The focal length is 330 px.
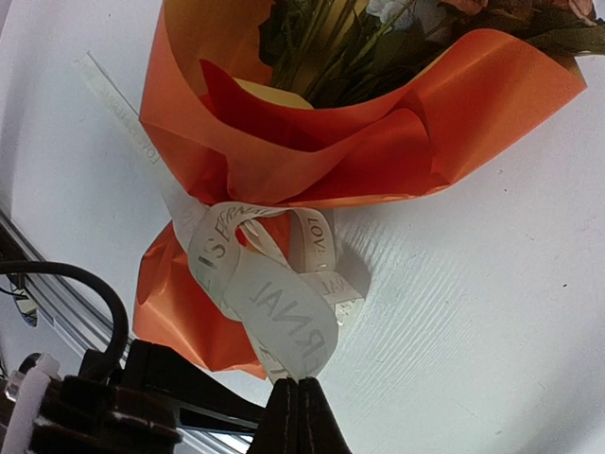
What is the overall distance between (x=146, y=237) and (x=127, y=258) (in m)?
0.041

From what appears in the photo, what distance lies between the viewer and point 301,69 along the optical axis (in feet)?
0.589

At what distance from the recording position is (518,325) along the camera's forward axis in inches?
8.00

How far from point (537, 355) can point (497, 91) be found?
0.712 ft

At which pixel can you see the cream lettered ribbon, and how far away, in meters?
[274, 303], 0.107 meters

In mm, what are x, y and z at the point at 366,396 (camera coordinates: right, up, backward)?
(62, -149, -256)

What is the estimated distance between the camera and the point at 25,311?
41.1 centimetres

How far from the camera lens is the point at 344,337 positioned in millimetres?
250

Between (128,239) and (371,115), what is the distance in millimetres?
280

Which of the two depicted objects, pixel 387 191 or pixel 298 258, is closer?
pixel 387 191

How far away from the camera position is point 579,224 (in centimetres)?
17.4

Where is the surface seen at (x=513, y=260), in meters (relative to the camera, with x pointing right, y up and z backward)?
(0.156, -0.024, -0.196)

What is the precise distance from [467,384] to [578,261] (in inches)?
5.26

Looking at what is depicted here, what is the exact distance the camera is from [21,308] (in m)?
0.415

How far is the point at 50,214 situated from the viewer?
34.3 cm

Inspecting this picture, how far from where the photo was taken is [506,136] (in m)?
0.121

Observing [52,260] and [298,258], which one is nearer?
[298,258]

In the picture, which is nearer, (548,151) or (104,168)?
(548,151)
